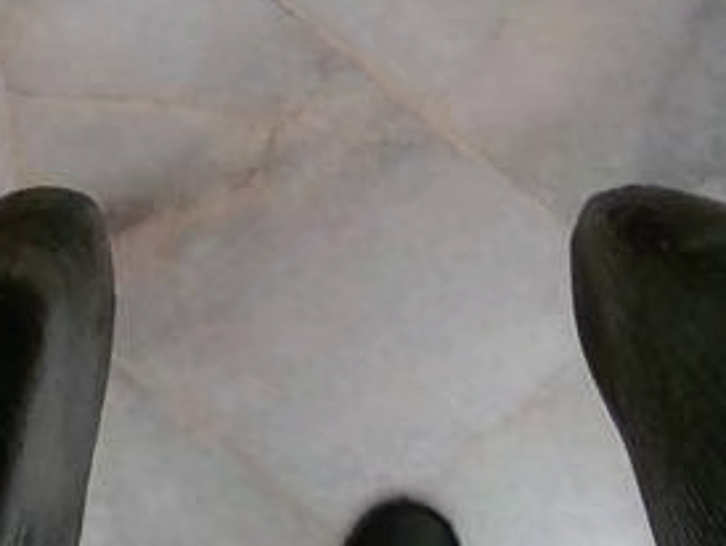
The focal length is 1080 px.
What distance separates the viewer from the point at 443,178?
0.678 metres

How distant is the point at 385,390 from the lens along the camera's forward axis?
0.666 m

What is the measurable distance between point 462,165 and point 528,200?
0.045 m

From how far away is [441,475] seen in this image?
0.663 meters

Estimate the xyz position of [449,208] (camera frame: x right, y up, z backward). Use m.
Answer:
(0.051, 0.041, -0.676)

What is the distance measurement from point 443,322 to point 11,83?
31.8 cm

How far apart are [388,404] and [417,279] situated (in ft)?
0.252

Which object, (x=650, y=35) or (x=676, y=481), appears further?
(x=650, y=35)

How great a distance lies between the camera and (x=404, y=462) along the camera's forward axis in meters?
0.663

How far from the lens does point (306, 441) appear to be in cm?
66.3

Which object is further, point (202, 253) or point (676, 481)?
point (202, 253)

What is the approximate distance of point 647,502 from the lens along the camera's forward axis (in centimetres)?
9.7

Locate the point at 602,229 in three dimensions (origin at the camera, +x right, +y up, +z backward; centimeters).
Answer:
(2.1, 0.4, -10.0)

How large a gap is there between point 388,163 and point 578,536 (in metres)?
0.243

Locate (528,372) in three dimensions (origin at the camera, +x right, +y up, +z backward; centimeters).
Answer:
(9.5, -5.7, -66.9)

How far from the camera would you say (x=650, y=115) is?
685 mm

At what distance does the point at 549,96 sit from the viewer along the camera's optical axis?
0.684 meters

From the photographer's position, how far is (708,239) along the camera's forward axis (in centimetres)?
8.7

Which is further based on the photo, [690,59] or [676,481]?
[690,59]
